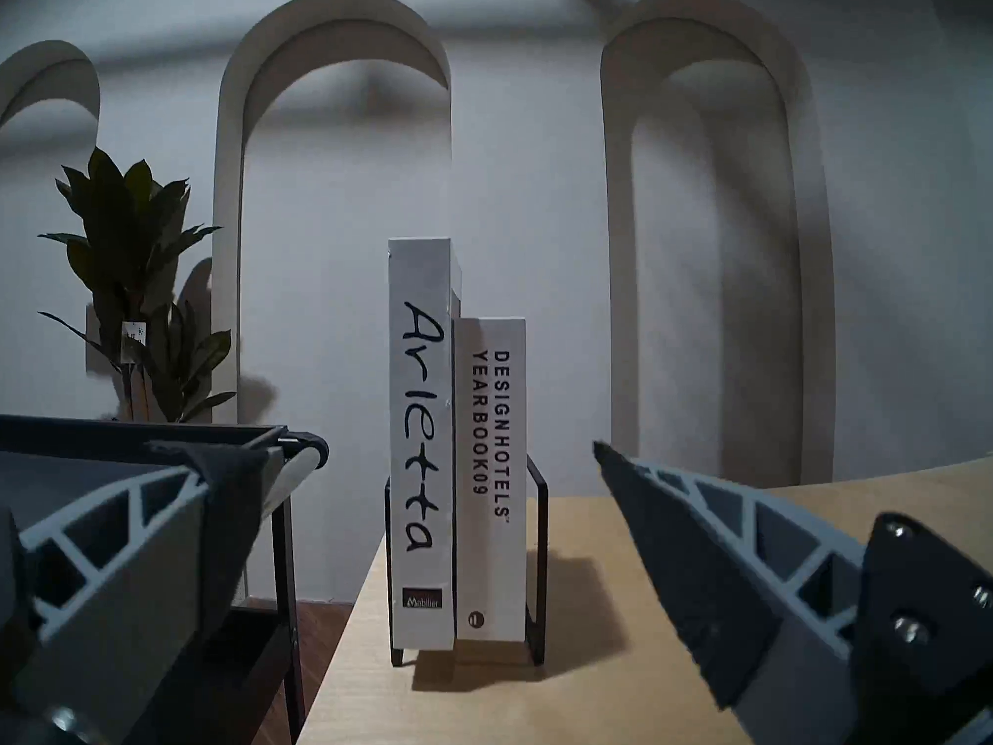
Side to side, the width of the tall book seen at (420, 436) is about 0.040 metres.
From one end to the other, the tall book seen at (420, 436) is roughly 0.268 metres.
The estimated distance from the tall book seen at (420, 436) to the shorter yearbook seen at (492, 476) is 0.055 metres.
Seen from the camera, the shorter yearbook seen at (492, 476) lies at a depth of 0.310 metres.
